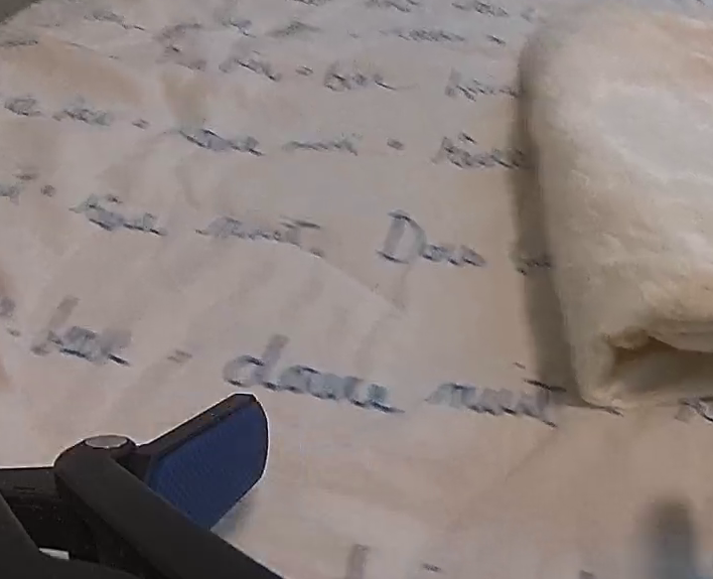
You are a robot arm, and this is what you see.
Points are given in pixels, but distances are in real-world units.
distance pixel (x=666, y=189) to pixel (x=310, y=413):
122 mm
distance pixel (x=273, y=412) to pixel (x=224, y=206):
107 mm
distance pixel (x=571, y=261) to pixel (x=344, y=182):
113 mm
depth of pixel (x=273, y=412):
203 mm
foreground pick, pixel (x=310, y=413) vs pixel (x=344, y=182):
Pixel (x=310, y=413)
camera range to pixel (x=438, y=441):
193 mm
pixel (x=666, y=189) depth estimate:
209 mm
